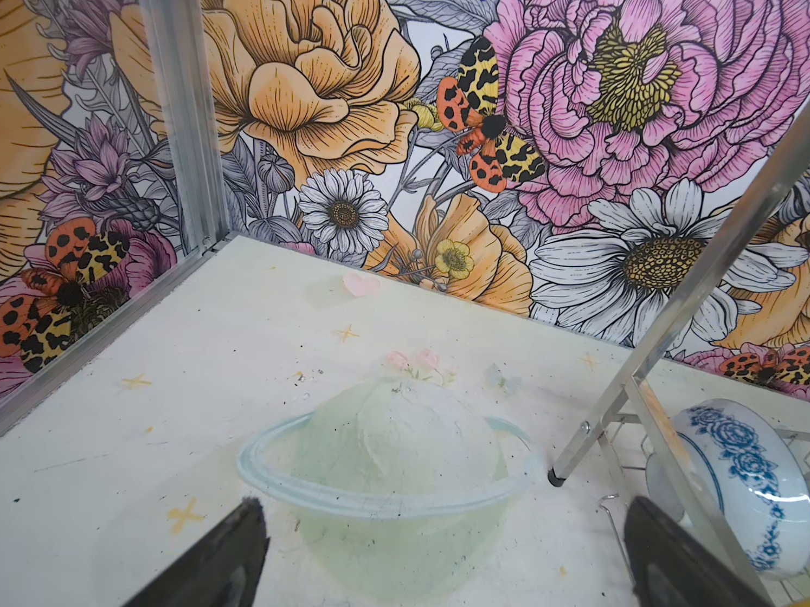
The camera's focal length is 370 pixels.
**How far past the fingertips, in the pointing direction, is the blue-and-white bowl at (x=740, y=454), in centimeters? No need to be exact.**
Roughly 13 centimeters ahead of the tips.

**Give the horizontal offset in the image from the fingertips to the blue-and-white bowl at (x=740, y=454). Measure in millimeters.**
It comes to 211 millimeters right.

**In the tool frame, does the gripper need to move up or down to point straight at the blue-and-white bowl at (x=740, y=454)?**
It's down in the gripper's frame.

